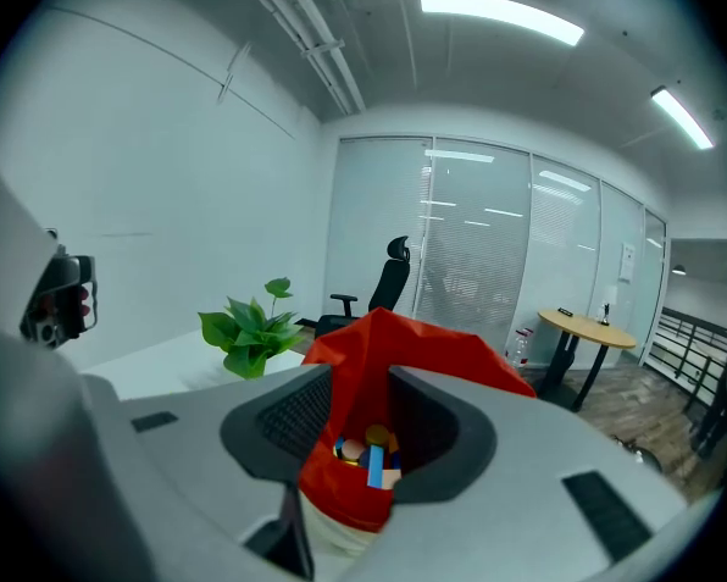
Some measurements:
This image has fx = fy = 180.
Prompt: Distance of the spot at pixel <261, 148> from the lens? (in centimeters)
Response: Roughly 116.6 cm.

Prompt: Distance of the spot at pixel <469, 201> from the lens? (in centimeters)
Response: Roughly 158.1 cm.

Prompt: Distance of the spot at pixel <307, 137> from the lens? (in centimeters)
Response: Roughly 164.2 cm.

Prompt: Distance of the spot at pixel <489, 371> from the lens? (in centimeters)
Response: Roughly 13.1 cm.

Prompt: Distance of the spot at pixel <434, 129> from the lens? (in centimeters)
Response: Roughly 150.0 cm.

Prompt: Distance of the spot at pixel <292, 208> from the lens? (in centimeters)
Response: Roughly 172.4 cm.

